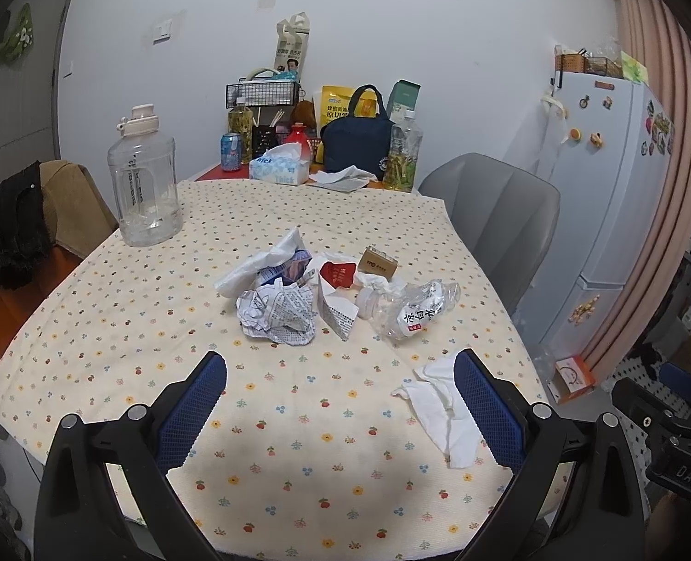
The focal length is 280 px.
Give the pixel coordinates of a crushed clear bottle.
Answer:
(410,308)

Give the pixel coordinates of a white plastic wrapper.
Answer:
[261,267]

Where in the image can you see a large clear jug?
[144, 182]

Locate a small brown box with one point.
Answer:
[378,262]

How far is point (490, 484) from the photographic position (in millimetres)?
164

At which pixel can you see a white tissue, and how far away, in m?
(440, 405), 0.231 m

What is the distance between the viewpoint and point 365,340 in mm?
289

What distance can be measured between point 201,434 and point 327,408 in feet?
0.352

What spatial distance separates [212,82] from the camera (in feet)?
2.784

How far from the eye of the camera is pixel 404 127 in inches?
25.88

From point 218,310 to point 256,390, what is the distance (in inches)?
4.53

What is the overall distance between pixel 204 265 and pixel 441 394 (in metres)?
0.335

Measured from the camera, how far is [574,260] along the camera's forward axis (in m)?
0.893

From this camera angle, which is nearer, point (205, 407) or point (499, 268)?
point (205, 407)

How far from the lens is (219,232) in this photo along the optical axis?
0.438 metres

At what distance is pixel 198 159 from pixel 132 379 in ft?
3.704

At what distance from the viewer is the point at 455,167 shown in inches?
32.66

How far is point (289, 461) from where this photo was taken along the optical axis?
17.6 cm

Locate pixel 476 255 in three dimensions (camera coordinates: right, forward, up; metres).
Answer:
(0.404, 0.806, 0.074)

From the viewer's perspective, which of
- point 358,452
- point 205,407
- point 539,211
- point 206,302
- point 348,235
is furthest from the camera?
point 539,211

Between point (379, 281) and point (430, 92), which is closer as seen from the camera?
point (379, 281)

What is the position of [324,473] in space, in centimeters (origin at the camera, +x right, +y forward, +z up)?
(-1.4, 17.2, -14.2)
